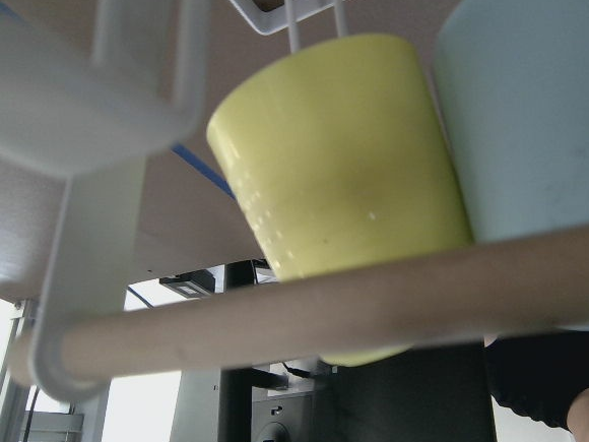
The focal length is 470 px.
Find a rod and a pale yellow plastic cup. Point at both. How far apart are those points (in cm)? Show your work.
Rod: pixel (585, 274), depth ≈ 5.6 cm
Pale yellow plastic cup: pixel (328, 144), depth ≈ 12.2 cm
Gap in the image plane ≈ 4.0 cm
Depth gap = 12.2 - 5.6 = 6.6 cm
Distance = √(gap in the image plane² + depth gap²) = √(4.0² + 6.6²) = 7.7 cm
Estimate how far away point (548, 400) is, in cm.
108.5
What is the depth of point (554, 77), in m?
0.105
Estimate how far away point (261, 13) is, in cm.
22.1
